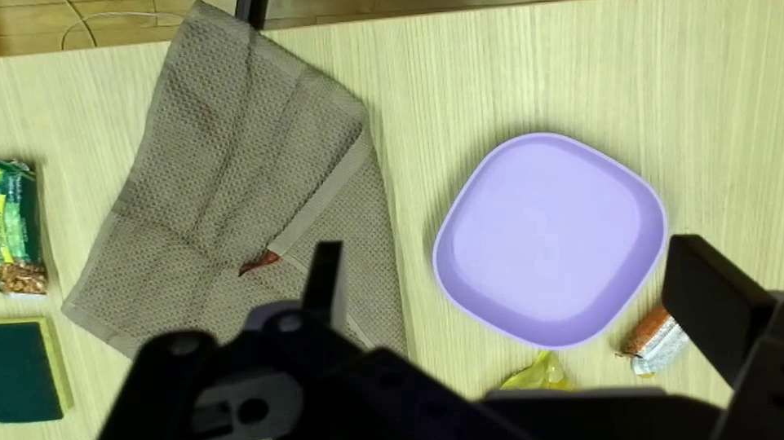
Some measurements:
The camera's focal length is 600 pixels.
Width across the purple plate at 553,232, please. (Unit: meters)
0.182 m.
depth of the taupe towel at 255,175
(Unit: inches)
21.4 in.
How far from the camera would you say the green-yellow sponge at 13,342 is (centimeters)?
58.8 cm.
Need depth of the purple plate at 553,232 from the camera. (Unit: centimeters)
55.0 cm.
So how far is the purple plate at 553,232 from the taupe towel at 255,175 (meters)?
0.279 m.
